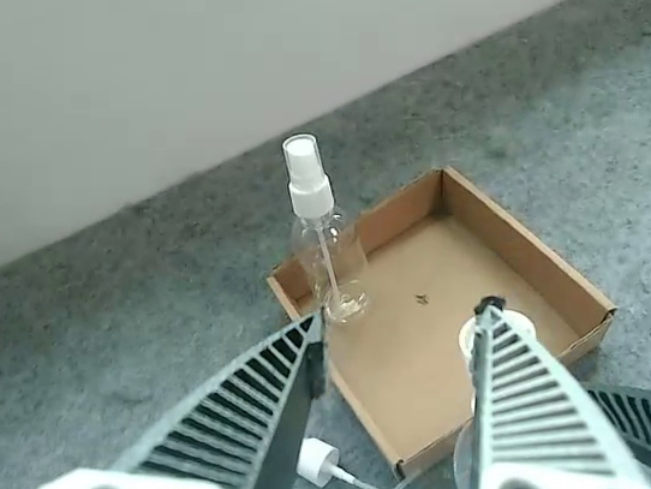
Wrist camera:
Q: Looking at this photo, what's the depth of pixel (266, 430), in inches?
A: 3.9
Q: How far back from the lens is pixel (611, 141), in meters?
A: 0.424
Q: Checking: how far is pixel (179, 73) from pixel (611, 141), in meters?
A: 0.350
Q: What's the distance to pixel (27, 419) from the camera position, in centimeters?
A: 39.0
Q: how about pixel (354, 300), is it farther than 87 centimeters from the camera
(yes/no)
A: No.
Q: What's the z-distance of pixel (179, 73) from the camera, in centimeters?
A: 44.3
